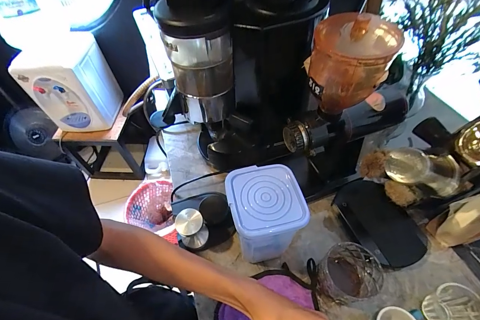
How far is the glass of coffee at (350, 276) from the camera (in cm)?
41.8
